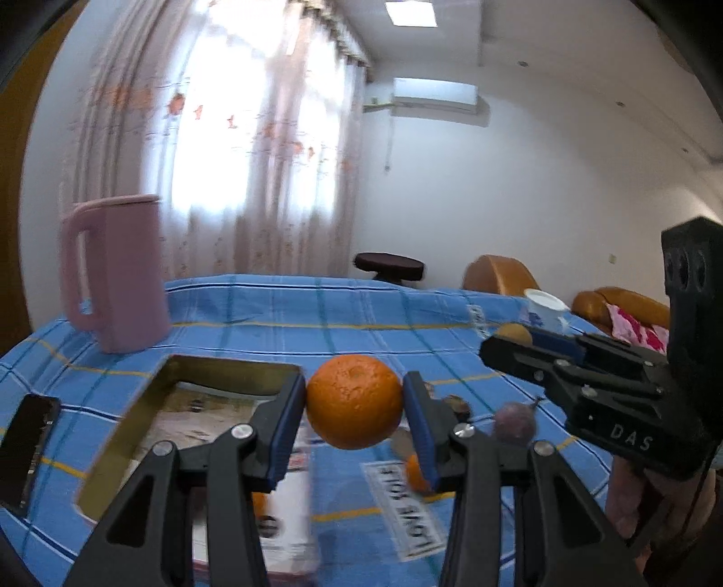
(1) At what distance from the camera does pixel (x=325, y=504) appear, in millimetres? A rough figure will do. Number only.
Solution: 166
(2) Given the gold metal tin near (x=136, y=407) and the purple fruit near (x=515, y=421), return the one farther from the camera.
Solution: purple fruit
(3) What depth would a depth sensor at the camera report for pixel (x=301, y=237), in millimetres? A rough figure will do. Number only.
Solution: 1910
(4) Who's farther from the camera here, pixel (x=293, y=540) or pixel (x=207, y=242)?
Solution: pixel (x=207, y=242)
(5) Work out whether pixel (x=527, y=279) or pixel (x=206, y=466) is the more distant one.
Solution: pixel (x=527, y=279)
(6) camera to pixel (x=169, y=120) distance pls
[millimetres] A rough figure will do. Number only.
Solution: 690
(7) I'm wondering how far the purple fruit near (x=515, y=421) is from the gold metal tin near (x=136, y=407). [millimetres] A rough figure will do. Number only.
Solution: 340
